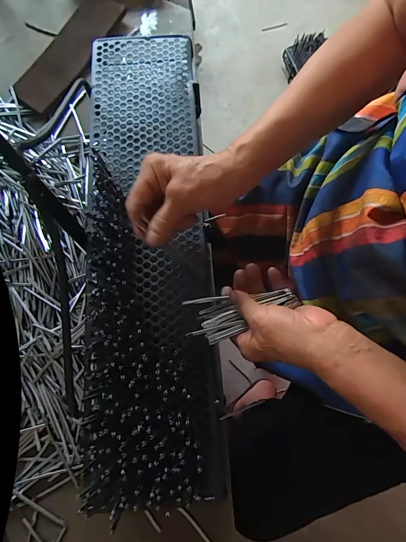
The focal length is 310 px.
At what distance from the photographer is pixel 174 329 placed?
1.153 ft

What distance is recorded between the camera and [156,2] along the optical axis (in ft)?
1.90

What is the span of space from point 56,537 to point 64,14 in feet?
2.75

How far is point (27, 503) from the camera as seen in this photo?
0.40m

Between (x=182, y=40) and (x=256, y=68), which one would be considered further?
(x=256, y=68)

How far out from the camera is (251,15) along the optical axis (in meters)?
1.21

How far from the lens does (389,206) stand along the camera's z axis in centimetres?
25.8

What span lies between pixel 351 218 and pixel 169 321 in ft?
0.73

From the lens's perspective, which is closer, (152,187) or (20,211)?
(152,187)

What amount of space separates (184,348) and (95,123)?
32.1 cm

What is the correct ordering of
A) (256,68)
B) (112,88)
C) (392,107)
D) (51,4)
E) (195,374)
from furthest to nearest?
(256,68)
(51,4)
(112,88)
(392,107)
(195,374)

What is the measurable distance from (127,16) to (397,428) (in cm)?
73.4

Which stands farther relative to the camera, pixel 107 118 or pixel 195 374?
pixel 107 118

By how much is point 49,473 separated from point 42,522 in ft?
0.19

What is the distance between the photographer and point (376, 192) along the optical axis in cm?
26.7

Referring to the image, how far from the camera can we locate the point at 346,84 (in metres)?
0.28

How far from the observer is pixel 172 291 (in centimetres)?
36.3

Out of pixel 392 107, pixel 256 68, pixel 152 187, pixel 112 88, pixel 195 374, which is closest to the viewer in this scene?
pixel 152 187

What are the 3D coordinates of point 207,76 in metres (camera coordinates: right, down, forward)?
(0.016, -0.734, 1.156)

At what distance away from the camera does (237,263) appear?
0.55m

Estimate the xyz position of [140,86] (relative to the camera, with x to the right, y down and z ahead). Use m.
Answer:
(-0.087, -0.260, 0.432)

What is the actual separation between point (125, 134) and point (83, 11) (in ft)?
1.13

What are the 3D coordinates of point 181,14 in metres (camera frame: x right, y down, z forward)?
(-0.040, -0.474, 0.566)
